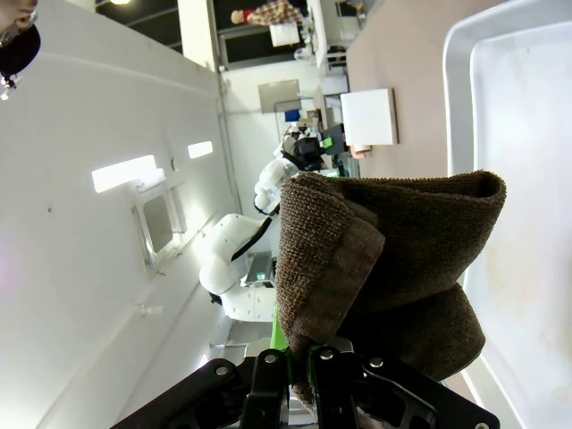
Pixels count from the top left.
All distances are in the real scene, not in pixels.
Tell me the distance between pixel (x=120, y=304) and pixel (x=202, y=62).
4.40 m

What's the depth to pixel (x=202, y=62)?
5.09 m

does the camera sit more than 0.2 m from pixel (x=455, y=403)
Answer yes or no.
no

Seen from the camera, which is farther off, pixel (x=388, y=298) or pixel (x=102, y=289)?
pixel (x=102, y=289)

Do you think pixel (x=389, y=163) or pixel (x=195, y=37) is closer to the camera?
pixel (x=389, y=163)

How far away does pixel (x=120, y=304) sit from the point where this was shot?
2.39 m

Determine the distance from pixel (x=389, y=163) to pixel (x=388, y=298).
0.62 m

